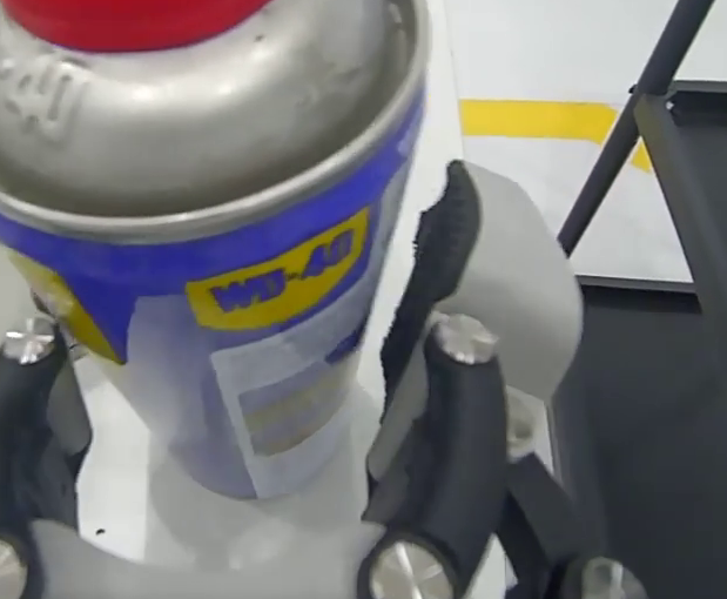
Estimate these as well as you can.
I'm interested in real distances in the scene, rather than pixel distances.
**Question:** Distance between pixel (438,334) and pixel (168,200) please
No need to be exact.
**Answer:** They're about 5 cm apart.

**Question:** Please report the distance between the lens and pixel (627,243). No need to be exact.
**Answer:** It's roughly 101 cm from the lens.

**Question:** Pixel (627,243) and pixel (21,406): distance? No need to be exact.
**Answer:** Roughly 105 cm in a straight line.

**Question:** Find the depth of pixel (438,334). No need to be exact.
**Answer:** Around 9 cm.

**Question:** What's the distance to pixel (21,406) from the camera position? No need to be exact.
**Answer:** Somewhere near 7 cm.

